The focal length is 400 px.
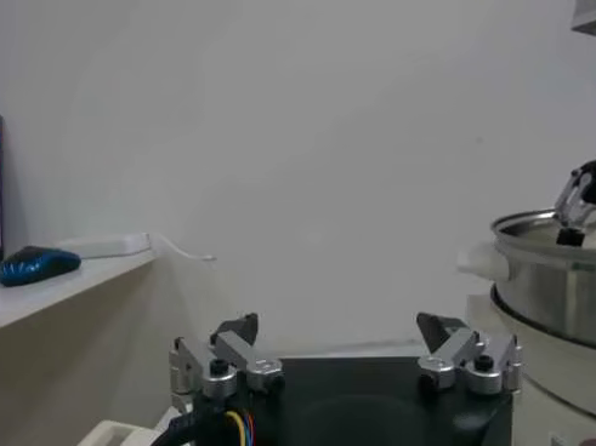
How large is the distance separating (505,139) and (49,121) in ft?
2.44

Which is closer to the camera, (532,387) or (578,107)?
(532,387)

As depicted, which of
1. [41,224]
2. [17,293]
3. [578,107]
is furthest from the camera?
[41,224]

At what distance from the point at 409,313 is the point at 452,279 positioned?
90mm

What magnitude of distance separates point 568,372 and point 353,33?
53.0cm

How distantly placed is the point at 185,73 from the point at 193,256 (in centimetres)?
29.8

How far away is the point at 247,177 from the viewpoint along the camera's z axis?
656 millimetres

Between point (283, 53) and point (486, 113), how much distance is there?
32.9 centimetres

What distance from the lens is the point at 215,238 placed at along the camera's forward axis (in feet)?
2.21

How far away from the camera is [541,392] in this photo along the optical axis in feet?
1.07

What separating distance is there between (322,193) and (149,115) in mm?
308

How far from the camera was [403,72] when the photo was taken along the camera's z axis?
0.61 m

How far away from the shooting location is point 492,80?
0.60m

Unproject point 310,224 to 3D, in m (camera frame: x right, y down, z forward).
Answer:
(0.021, 0.003, 0.654)

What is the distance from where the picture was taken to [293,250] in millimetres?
663

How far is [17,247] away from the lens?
0.71m

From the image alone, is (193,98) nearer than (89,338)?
Yes

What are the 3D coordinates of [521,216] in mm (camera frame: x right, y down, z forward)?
(259, -8, 447)

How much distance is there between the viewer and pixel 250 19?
62.6 centimetres

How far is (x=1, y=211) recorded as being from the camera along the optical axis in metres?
0.69

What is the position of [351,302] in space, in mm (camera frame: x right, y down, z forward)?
(90, 133, 664)

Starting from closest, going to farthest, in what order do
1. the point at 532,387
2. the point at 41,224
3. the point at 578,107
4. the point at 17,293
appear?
the point at 532,387 → the point at 17,293 → the point at 578,107 → the point at 41,224

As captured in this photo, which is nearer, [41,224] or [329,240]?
[329,240]
